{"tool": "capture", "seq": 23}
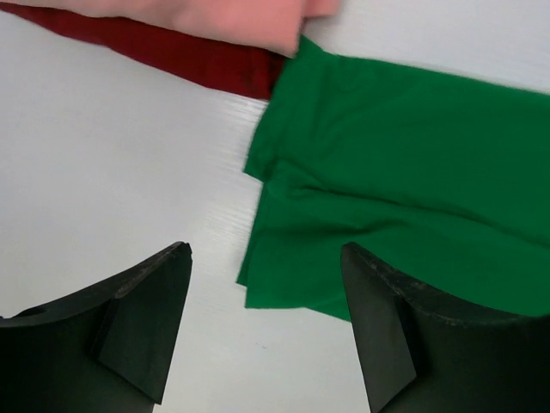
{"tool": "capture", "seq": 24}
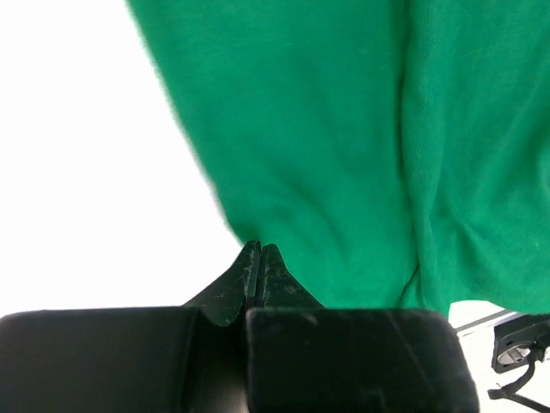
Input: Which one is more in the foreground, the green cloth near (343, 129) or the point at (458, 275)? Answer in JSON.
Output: {"result": "green cloth near (343, 129)"}
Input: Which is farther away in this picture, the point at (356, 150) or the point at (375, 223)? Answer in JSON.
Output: {"result": "point at (375, 223)"}
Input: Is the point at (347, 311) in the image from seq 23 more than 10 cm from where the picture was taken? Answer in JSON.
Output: {"result": true}
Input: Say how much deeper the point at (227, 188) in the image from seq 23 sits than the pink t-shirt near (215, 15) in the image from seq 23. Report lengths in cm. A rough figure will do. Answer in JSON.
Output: {"result_cm": 7}
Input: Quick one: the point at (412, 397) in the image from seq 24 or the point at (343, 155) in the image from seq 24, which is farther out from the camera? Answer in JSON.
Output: {"result": "point at (343, 155) in the image from seq 24"}
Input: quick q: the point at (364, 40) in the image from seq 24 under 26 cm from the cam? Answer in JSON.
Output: {"result": true}
